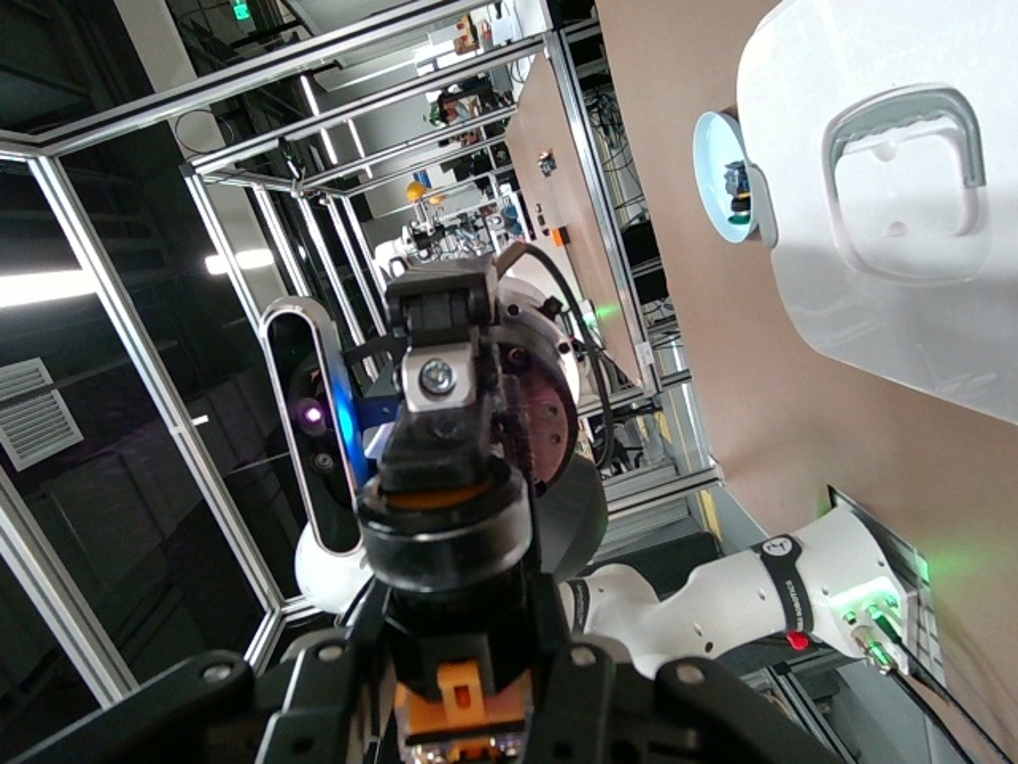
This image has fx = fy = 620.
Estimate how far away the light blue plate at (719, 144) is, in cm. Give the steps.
Actual size ≈ 18.3 cm
Edge pixels: (711, 111), (733, 242)
Size in the image = √((733 − 711)² + (242 − 111)²) = 133 px
Distance from the camera = focal length × actual size / size in the image = 620 × 18.3 / 133 = 85.3 cm
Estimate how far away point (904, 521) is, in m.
0.720
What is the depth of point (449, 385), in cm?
14.0
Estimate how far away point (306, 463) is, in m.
0.263
